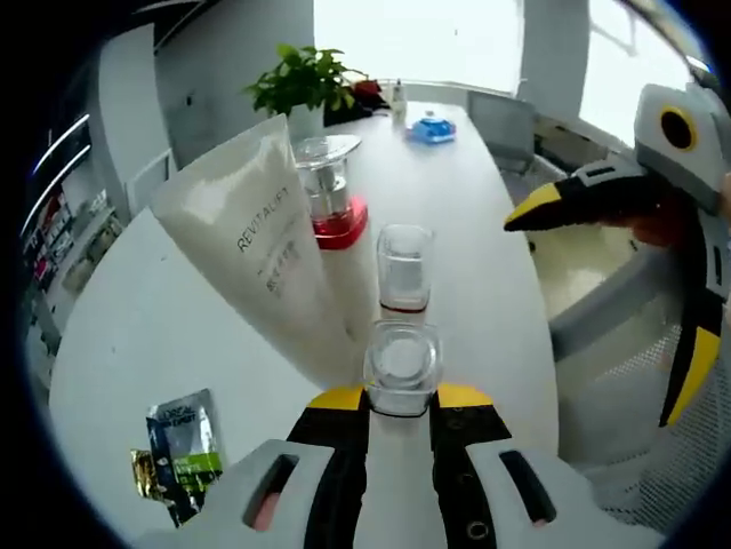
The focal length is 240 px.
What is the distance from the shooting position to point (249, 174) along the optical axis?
0.058 m

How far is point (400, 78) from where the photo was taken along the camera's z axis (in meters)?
1.488

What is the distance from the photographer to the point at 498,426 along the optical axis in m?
0.065

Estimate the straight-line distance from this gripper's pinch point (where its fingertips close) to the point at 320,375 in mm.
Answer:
36

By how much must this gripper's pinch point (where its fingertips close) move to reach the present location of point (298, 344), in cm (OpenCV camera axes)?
(-3.7, -2.3, -2.7)

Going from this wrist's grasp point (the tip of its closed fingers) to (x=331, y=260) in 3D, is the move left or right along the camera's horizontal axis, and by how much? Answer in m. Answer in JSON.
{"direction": "left", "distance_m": 0.027}

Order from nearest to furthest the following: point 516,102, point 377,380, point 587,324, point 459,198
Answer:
point 377,380
point 587,324
point 459,198
point 516,102

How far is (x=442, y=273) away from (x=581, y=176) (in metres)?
0.180

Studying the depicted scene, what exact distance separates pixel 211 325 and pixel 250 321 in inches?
8.57

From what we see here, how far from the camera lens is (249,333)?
217 mm

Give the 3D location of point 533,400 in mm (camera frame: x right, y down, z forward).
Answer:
(128, 105, 168)

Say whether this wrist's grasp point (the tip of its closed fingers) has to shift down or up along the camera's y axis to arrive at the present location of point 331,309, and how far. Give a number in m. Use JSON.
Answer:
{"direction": "up", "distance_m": 0.036}

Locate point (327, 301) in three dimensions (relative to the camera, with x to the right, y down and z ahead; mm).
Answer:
(-31, 9, 117)

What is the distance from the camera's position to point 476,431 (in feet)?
0.210

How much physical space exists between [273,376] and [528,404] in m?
0.228

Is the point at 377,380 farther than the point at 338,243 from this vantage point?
No

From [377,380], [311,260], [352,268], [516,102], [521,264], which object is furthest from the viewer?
[516,102]

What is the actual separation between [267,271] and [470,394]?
0.088 metres

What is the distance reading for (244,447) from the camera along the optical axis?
0.142 meters

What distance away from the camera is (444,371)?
194mm

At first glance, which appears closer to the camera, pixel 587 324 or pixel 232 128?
pixel 587 324

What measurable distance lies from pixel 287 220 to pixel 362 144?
2.010 feet

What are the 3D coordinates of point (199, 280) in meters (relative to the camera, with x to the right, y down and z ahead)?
(-0.270, -0.002, 0.267)

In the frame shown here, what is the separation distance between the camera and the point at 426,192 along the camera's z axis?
1.273 feet

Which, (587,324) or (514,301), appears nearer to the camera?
(587,324)

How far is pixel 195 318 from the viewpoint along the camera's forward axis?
0.226 m

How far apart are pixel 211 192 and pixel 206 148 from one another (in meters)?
3.080
